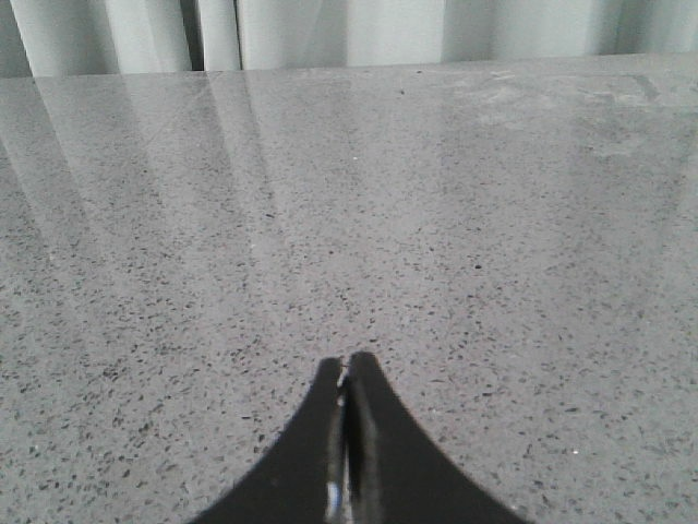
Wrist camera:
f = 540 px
**How much distance lies between the point at x=599, y=497 and the point at x=122, y=320, point to point in m? Answer in JSON.**
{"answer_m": 0.199}

**Along the viewing direction, how far away is the point at x=122, y=320 in m? Answer in JSON.**
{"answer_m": 0.244}

**What's the range from the camera to the point at x=519, y=329 in m? Answer in JSON.**
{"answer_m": 0.225}

**the camera and the point at x=200, y=334 more than 0.6 m apart? Answer in JSON.**
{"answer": false}

**How far is the point at x=57, y=276 away from the point at x=200, y=334 in m? Answer in JSON.**
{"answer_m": 0.098}

